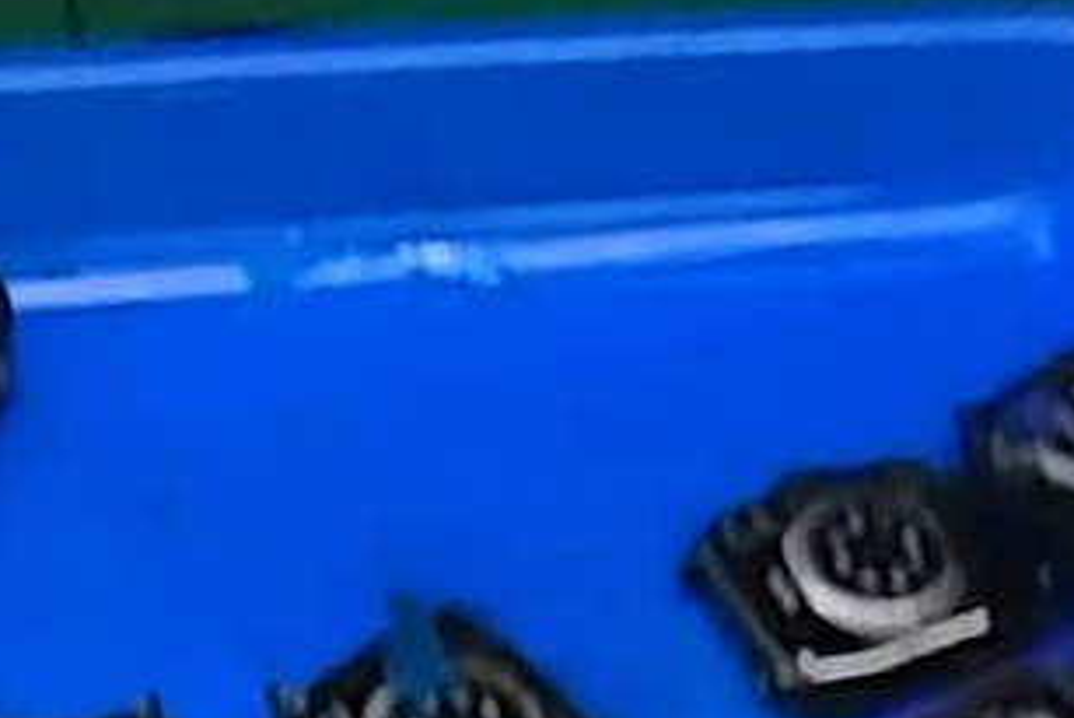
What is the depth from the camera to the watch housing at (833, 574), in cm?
38.7
